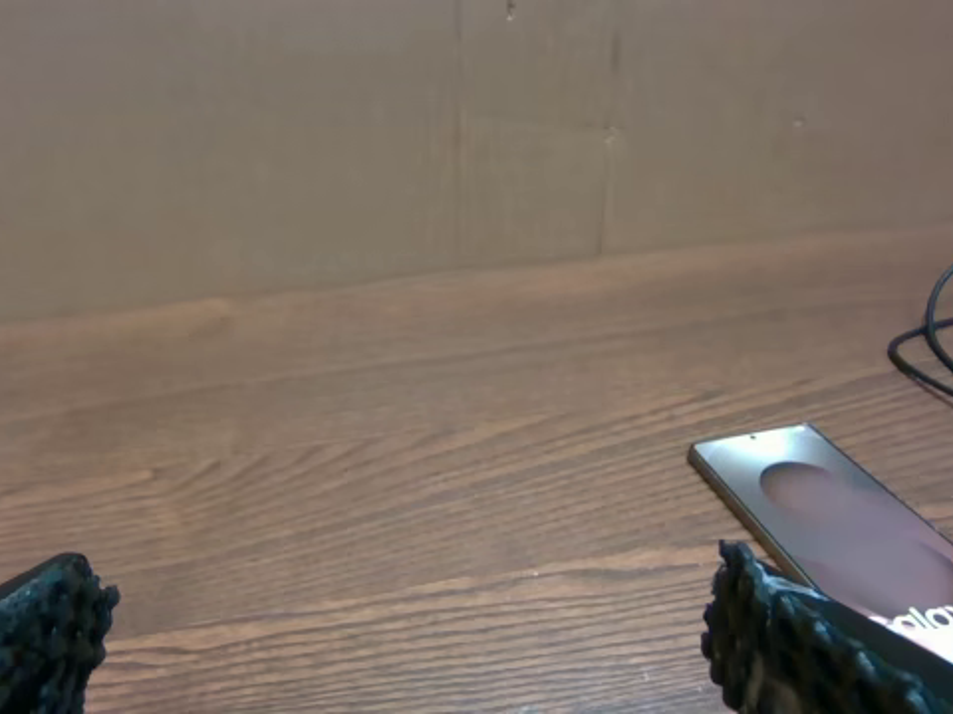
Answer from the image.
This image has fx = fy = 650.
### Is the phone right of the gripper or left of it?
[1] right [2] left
1

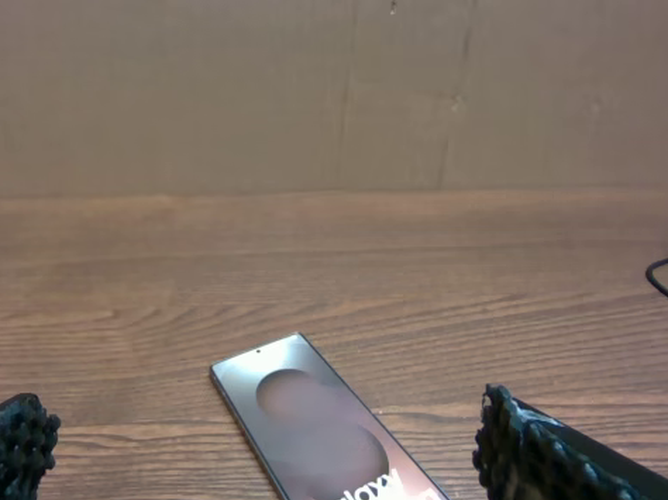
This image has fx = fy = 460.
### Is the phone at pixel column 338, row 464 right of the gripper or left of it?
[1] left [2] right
2

